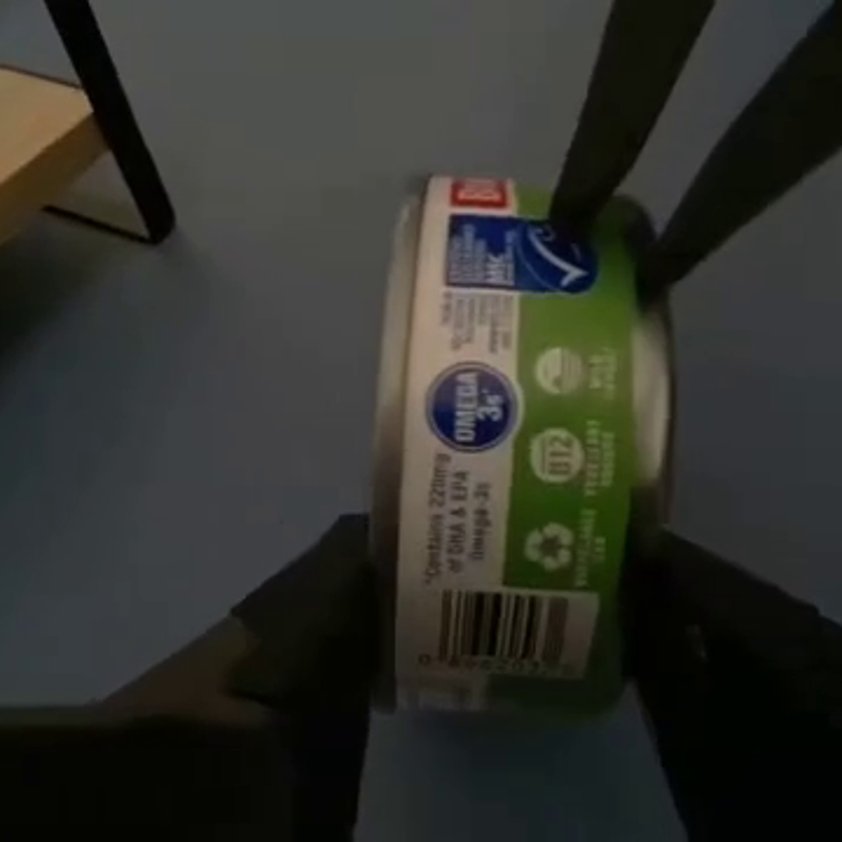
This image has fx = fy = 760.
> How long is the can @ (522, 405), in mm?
68
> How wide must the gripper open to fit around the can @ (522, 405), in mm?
35
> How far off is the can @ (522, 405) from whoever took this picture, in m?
0.089
